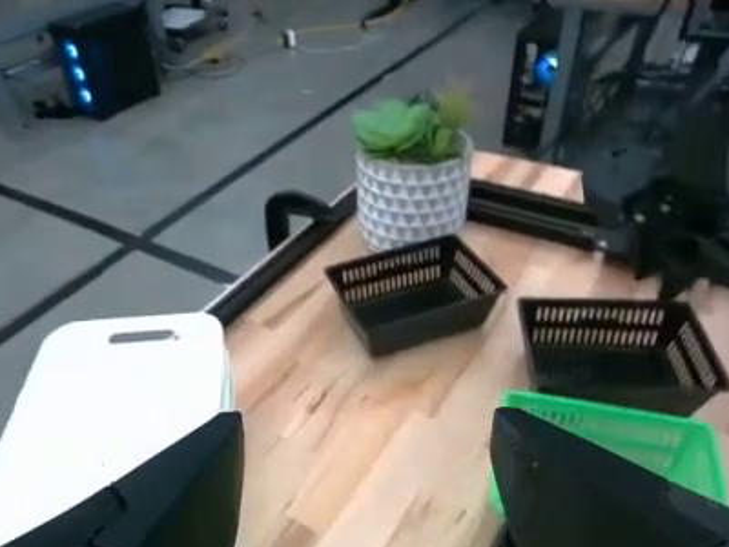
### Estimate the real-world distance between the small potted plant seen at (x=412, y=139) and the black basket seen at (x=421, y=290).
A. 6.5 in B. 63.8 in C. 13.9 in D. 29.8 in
A. 6.5 in

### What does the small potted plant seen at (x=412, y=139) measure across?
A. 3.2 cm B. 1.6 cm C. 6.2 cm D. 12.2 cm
D. 12.2 cm

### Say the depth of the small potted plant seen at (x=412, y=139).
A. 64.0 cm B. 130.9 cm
A. 64.0 cm

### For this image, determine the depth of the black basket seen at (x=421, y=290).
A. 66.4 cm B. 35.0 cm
A. 66.4 cm

